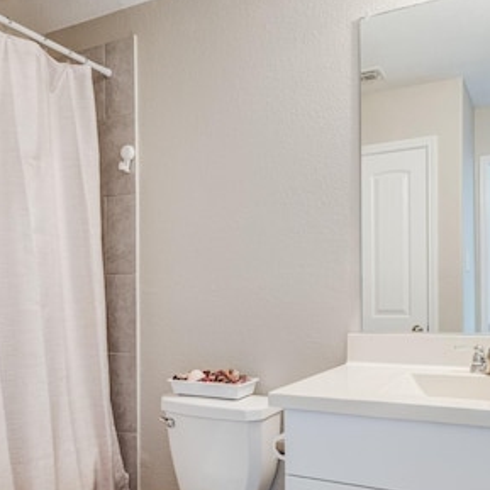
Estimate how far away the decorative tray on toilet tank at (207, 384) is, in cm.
172.1
